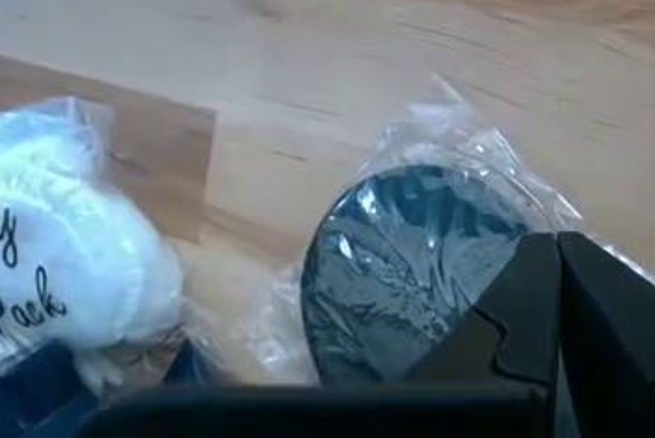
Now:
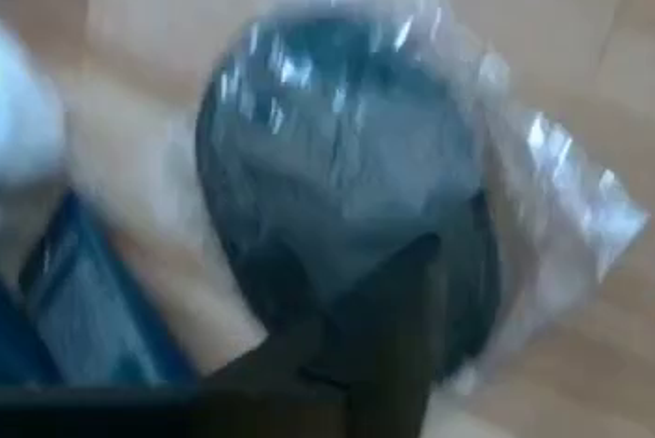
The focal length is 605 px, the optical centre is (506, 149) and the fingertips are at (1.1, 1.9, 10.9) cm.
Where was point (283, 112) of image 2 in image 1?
[385, 263]
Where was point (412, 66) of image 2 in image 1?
[494, 207]
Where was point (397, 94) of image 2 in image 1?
[483, 231]
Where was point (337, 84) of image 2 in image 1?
[429, 228]
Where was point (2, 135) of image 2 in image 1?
[133, 299]
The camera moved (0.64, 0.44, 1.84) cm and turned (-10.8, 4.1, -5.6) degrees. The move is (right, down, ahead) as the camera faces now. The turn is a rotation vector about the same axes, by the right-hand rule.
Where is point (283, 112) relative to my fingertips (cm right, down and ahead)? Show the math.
Same point in image 1: (385, 263)
Lens distortion: small
With the camera's turn undone = (385, 263) rotated by (10.8, -4.1, 5.6) degrees = (336, 134)
Parallax in x = 336 - 283 = 53 px
Pixels from centre = 336 - 506 = -170 px
Depth = (focal length * move right - pixels from centre * move ahead) / parallax = (605 * 0.64 - (-170) * 1.84) / 53 = (387.2 - (-312.8)) / 53 = 700 / 53 = 13.2 cm
Right of the camera = (x - centre x) * depth / focal length = (283 - 506) * 13.2 / 605 = -4.9 cm
Down from the camera = (y - centre y) * depth / focal length = (112 - 149) * 13.2 / 605 = -0.8 cm
From the fingertips = (right, down, depth) - fingertips = (-4.9, -0.8, 13.2) - (1.1, 1.9, 10.9) = (-6.0, -2.7, 2.3) cm
Would closing now pinch that exact spot? no
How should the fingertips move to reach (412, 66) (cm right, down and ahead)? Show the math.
Same point in image 1: (494, 207)
Lens distortion: small
With the camera's turn undone = (494, 207) rotated by (10.8, -4.1, 5.6) degrees = (450, 89)
Parallax in x = 450 - 412 = 38 px
Pixels from centre = 450 - 506 = -56 px
Depth = (focal length * move right - pixels from centre * move ahead) / parallax = (605 * 0.64 - (-56) * 1.84) / 38 = (387.2 - (-103.04)) / 38 = 490.24 / 38 = 12.9 cm
Right of the camera = (x - centre x) * depth / focal length = (412 - 506) * 12.9 / 605 = -2.0 cm
Down from the camera = (y - centre y) * depth / focal length = (66 - 149) * 12.9 / 605 = -1.8 cm
From the fingertips = (right, down, depth) - fingertips = (-2.0, -1.8, 12.9) - (1.1, 1.9, 10.9) = (-3.1, -3.7, 2.0) cm
Would closing now pinch that exact spot? no
